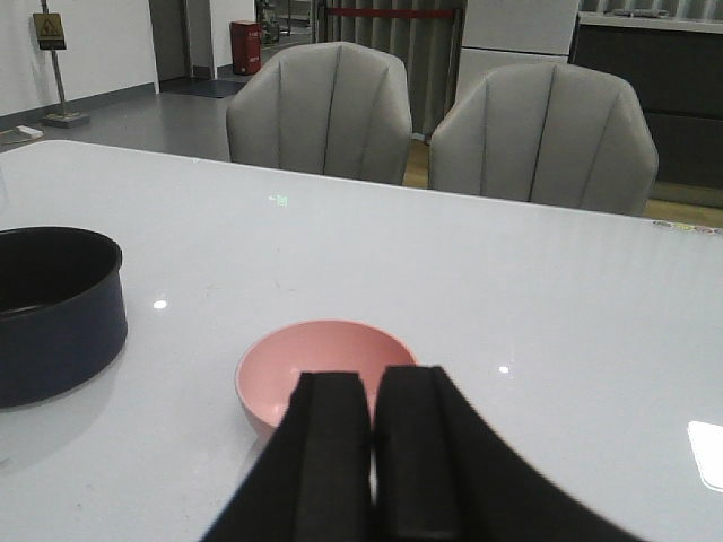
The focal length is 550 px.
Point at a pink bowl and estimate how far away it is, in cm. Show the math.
Pixel: (320, 344)
Opposite edges: (238, 390), (408, 350)
Span in the image = √((408 - 238)² + (390 - 350)²) = 175 px
True span ≈ 13.2 cm
Depth = focal length · true span / span in the image = 550 · 13.2 / 175 = 41.5 cm
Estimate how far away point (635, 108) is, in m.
1.18
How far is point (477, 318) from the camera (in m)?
0.58
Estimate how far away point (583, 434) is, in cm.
44.1
